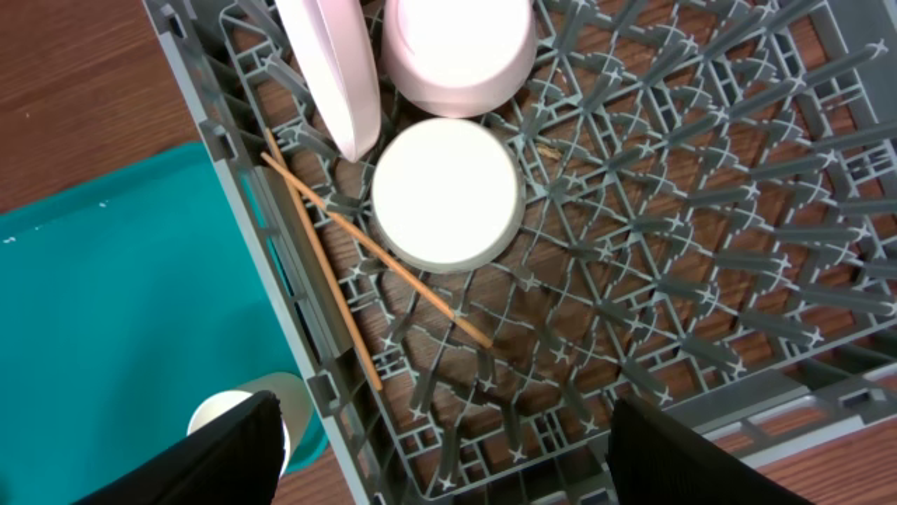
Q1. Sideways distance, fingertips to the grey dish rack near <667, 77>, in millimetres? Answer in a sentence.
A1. The arm's lateral step to align the jaws with the grey dish rack near <667, 77> is 181mm right.

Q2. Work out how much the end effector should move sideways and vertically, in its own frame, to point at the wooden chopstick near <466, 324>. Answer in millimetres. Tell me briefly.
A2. It's 15mm right and 132mm down in the gripper's frame.

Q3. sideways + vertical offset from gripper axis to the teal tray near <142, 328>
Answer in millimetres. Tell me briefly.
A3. You'd move 281mm left and 167mm down.

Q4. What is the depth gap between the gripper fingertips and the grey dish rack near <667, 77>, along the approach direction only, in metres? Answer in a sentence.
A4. For the fingertips to be even with the grey dish rack near <667, 77>, the arm must advance 0.326m.

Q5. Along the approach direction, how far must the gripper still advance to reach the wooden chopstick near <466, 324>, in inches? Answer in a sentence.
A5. To be level with the wooden chopstick near <466, 324>, the gripper must still advance 9.2in.

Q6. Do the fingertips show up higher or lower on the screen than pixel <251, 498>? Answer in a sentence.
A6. In the shot, the fingertips appear higher than pixel <251, 498>.

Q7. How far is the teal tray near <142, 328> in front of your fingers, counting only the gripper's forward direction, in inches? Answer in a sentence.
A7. Along the tool axis, the teal tray near <142, 328> sits beyond the tool tip by 10.8in.

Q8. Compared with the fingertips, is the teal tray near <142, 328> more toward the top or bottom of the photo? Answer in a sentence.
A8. The teal tray near <142, 328> is nearer the top of the photo than the fingertips.

